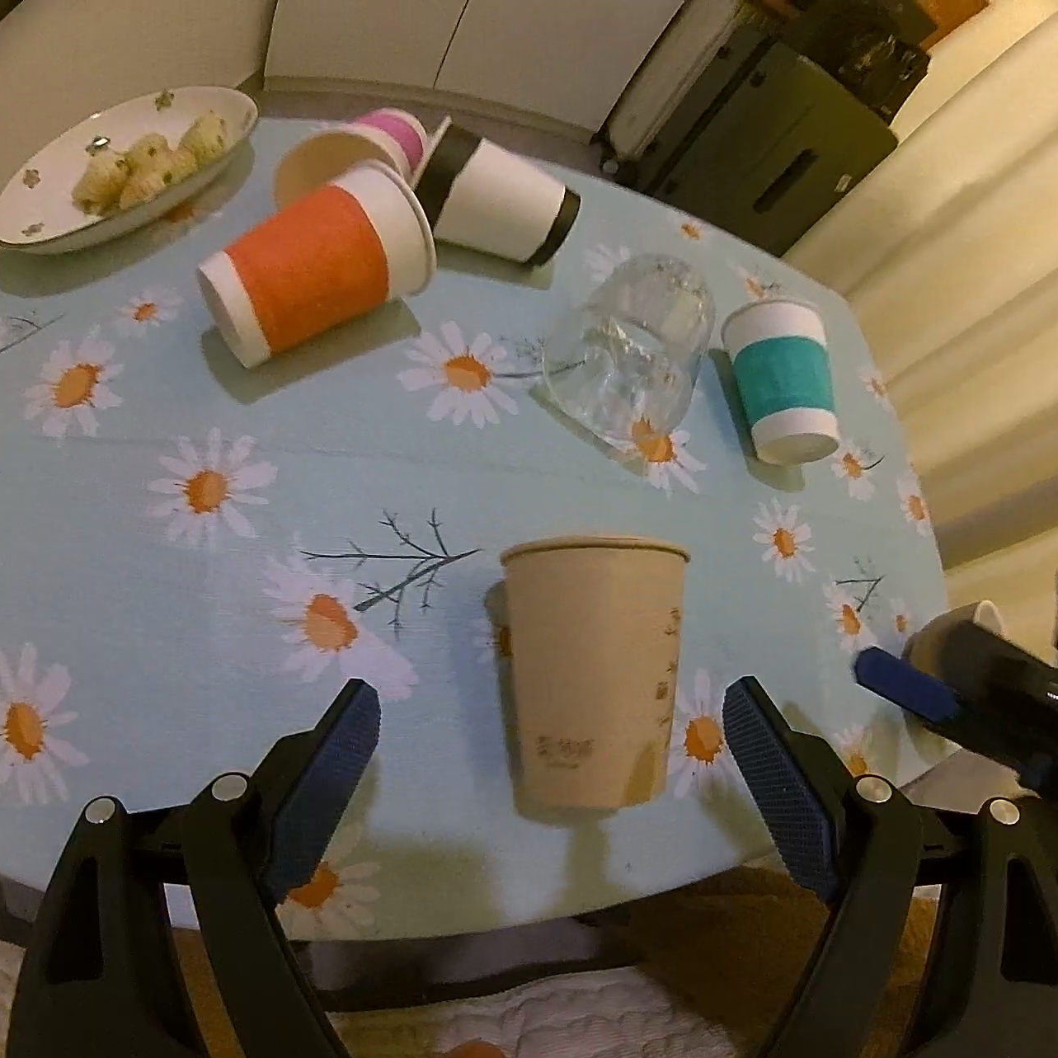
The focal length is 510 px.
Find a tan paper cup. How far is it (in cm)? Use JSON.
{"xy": [594, 677], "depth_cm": 15.5}
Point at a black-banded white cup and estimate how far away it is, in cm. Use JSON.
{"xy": [500, 203], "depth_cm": 22.7}
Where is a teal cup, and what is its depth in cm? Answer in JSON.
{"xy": [784, 388], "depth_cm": 27.0}
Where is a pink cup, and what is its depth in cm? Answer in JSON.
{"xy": [355, 149], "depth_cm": 17.7}
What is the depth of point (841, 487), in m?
0.34
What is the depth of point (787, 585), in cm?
28.4
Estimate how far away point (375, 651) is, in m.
0.18
